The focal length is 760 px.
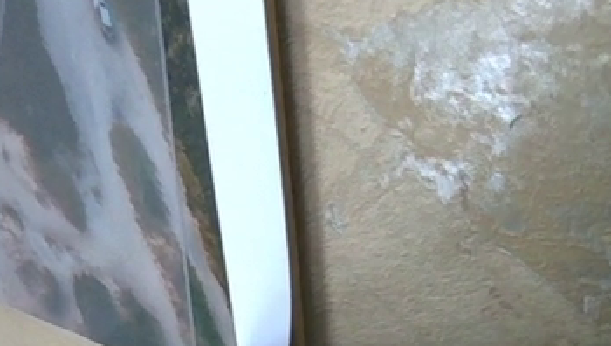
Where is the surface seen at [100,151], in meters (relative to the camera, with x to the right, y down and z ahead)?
(-0.043, -0.004, 0.158)

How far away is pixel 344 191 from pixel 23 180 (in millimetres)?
90

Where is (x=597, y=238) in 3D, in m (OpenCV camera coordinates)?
(0.041, 0.009, 0.107)

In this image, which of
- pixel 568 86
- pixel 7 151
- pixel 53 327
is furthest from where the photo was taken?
pixel 53 327

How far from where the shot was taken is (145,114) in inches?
5.74

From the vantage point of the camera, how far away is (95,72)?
0.150 meters

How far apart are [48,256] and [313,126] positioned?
0.093 metres

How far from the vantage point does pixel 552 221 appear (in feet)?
0.361

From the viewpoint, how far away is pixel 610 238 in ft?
0.347

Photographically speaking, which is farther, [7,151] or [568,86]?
[7,151]

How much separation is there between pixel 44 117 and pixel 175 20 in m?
0.050

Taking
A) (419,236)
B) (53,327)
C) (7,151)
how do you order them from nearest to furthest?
(419,236) → (7,151) → (53,327)

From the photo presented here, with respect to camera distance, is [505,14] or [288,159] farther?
[288,159]

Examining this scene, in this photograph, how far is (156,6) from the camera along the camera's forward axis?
0.134m

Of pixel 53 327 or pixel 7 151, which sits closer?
pixel 7 151

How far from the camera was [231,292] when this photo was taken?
0.148m

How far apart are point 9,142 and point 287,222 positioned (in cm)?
8.1

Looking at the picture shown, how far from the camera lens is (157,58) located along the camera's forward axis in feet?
0.453

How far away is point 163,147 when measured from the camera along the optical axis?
0.146 m

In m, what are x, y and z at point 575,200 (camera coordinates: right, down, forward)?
(0.037, 0.004, 0.107)

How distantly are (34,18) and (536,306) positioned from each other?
11.1 centimetres

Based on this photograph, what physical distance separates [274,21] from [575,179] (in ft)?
0.171

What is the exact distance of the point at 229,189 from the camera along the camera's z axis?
0.455 feet
